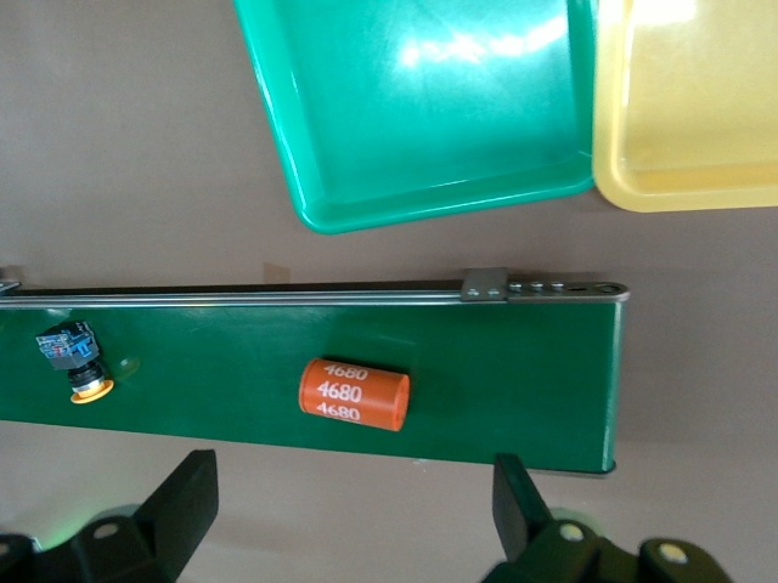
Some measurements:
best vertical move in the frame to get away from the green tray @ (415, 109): down
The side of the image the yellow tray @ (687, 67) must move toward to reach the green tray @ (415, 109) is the left.
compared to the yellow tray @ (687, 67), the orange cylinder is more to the left in this shot.
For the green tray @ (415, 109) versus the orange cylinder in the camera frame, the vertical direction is up.
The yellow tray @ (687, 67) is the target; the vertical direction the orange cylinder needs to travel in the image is up.
